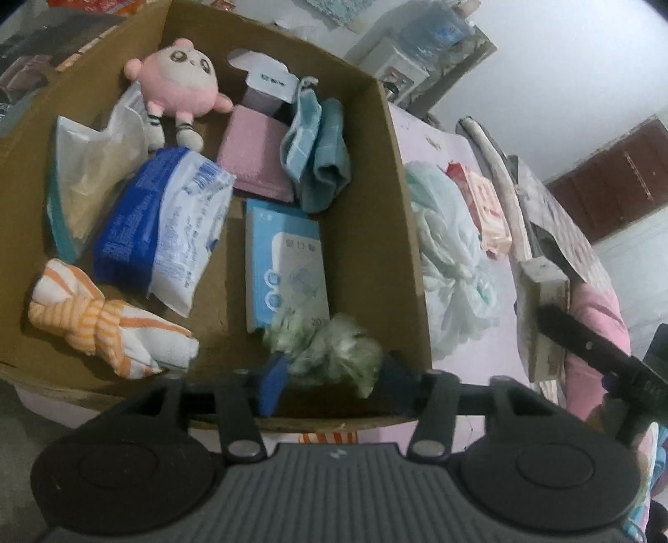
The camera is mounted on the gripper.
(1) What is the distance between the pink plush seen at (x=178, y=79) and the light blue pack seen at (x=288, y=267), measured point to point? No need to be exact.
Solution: 214 mm
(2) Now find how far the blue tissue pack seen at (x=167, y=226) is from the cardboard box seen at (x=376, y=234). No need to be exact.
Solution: 163 mm
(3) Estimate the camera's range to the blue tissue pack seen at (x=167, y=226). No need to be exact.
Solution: 189 mm
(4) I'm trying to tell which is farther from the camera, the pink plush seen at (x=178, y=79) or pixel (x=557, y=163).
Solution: pixel (x=557, y=163)
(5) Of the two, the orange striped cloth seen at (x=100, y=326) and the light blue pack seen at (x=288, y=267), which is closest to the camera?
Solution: the orange striped cloth
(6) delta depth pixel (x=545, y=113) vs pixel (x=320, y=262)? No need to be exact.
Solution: 1461 mm
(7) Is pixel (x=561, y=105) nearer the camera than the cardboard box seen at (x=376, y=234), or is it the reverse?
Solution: the cardboard box seen at (x=376, y=234)
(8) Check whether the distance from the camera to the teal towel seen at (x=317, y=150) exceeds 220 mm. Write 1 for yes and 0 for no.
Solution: 1
